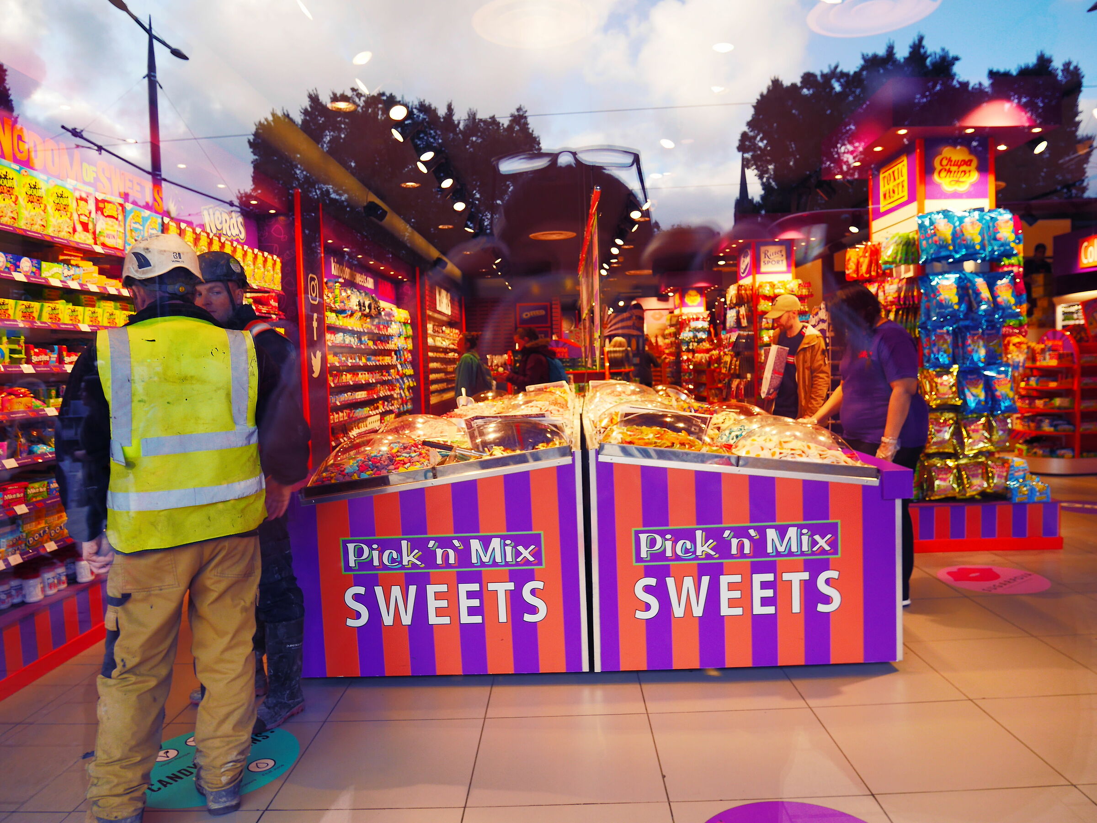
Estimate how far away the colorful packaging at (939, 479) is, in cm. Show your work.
Edge pixels: (941, 458), (941, 498)
True span: about 26.3 cm
Span in the image = 498 - 458 = 40 px
Focal length: about 760 px
Depth = focal length * true span / span in the image = 760 * 26.3 / 40 = 499.7 cm
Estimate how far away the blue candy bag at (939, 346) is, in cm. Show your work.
Edge pixels: (936, 326), (936, 368)
True span: about 27.9 cm
Span in the image = 368 - 326 = 42 px
Depth = focal length * true span / span in the image = 760 * 27.9 / 42 = 504.9 cm
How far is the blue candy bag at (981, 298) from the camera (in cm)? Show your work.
Edge pixels: (976, 273), (985, 318)
True span: about 29.0 cm
Span in the image = sqrt((985 - 976)^2 + (318 - 273)^2) = 46 px
Depth = focal length * true span / span in the image = 760 * 29.0 / 46 = 479.1 cm
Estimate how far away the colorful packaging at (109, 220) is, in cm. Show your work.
Edge pixels: (109, 198), (109, 247)
True span: about 27.5 cm
Span in the image = 247 - 198 = 49 px
Depth = focal length * true span / span in the image = 760 * 27.5 / 49 = 426.5 cm
